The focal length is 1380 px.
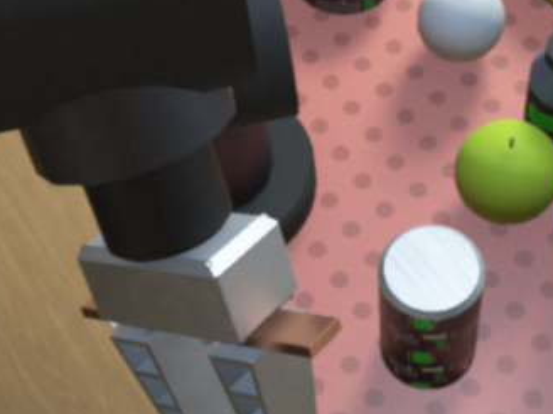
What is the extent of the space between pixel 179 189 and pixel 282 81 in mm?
322

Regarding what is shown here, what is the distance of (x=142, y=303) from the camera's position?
57.0 centimetres

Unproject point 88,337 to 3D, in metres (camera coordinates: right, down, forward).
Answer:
(-0.243, 0.169, 1.782)

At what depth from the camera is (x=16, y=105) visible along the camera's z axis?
1.618 feet

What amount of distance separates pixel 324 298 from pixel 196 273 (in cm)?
45.7

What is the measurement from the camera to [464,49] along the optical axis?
1.038m

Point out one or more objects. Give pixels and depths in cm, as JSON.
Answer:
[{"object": "can", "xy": [429, 305], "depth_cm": 84.6}]

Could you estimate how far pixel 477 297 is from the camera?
852 mm

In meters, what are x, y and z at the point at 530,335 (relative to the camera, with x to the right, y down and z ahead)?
(0.176, 0.089, 0.963)

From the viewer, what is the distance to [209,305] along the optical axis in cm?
54.3

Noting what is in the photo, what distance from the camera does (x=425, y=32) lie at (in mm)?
1046

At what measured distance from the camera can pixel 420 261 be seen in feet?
2.825

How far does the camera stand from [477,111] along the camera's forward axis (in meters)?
1.057
